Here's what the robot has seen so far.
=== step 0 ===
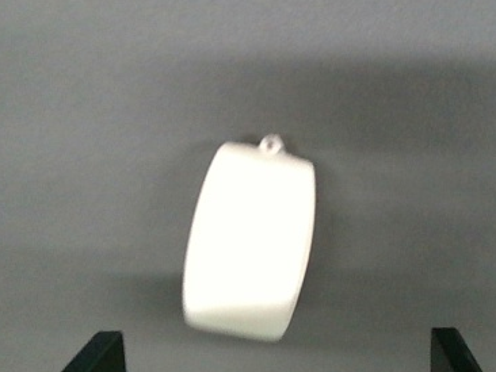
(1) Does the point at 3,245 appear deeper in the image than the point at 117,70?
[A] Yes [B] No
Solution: A
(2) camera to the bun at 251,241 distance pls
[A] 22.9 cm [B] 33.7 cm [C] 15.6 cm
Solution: C
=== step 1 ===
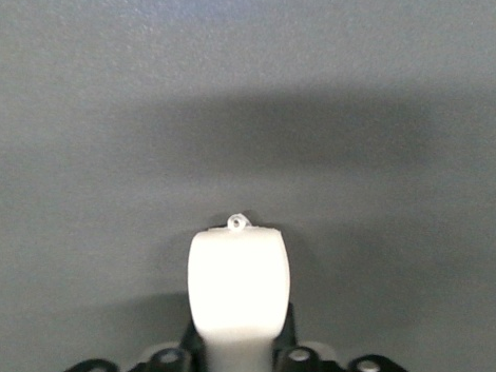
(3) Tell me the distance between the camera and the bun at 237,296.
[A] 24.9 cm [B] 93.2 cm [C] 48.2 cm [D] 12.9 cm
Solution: D
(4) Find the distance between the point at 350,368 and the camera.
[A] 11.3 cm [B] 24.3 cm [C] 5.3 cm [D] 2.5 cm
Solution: A
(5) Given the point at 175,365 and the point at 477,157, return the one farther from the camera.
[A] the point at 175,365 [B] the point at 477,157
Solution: B
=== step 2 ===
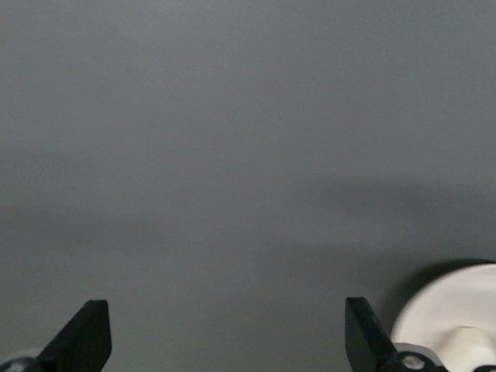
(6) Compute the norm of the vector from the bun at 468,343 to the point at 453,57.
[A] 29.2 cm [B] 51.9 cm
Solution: A
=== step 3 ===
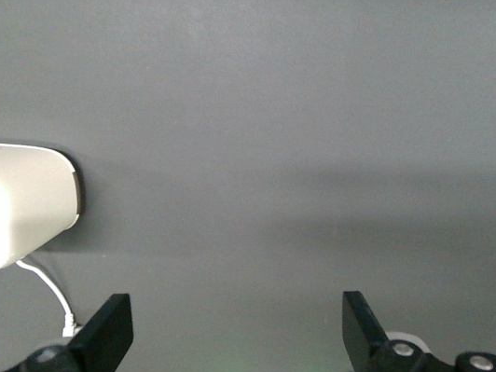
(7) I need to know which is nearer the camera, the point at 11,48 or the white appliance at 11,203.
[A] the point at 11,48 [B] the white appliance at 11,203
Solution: B
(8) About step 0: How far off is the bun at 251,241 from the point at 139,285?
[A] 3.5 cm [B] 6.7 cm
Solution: B
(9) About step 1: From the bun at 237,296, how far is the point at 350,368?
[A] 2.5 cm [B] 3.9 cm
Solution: B
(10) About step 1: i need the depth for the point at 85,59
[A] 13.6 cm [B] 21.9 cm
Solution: A
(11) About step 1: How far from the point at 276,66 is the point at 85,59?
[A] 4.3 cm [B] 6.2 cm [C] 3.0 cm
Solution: B
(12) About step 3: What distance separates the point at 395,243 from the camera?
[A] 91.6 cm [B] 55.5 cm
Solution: B
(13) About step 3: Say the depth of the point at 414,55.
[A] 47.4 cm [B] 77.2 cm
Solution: A
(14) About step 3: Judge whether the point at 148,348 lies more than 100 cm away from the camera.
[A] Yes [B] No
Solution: B
